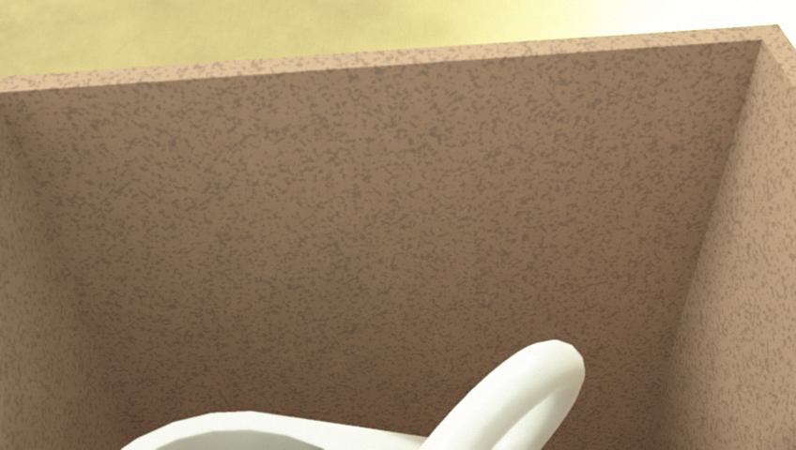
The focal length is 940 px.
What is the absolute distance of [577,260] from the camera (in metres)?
0.284

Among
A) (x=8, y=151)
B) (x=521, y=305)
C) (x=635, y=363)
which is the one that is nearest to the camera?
(x=8, y=151)

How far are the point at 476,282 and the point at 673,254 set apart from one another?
6.0 centimetres

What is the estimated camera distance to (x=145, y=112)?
9.12 inches

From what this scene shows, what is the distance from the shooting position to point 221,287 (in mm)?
278

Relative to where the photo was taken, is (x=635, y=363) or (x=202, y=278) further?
(x=635, y=363)

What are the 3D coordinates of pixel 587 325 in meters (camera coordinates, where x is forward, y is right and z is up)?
(0.306, 0.061, -0.033)

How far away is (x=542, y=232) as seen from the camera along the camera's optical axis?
0.899ft

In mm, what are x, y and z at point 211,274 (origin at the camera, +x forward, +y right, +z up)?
(274, -54, -14)

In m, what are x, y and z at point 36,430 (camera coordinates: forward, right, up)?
(0.235, -0.090, -0.051)

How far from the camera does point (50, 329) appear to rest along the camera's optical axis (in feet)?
0.825

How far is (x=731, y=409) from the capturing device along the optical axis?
0.271 m

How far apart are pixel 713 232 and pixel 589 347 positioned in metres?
0.062

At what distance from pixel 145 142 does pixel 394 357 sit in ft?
0.375

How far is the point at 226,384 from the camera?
31.1cm

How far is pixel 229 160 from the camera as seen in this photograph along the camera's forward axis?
0.803 ft

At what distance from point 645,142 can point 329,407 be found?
14.3cm

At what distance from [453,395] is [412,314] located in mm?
47

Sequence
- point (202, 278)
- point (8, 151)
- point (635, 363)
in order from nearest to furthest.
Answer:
1. point (8, 151)
2. point (202, 278)
3. point (635, 363)

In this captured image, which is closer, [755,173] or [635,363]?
[755,173]

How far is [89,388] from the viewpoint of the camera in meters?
0.283

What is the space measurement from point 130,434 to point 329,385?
2.84 inches
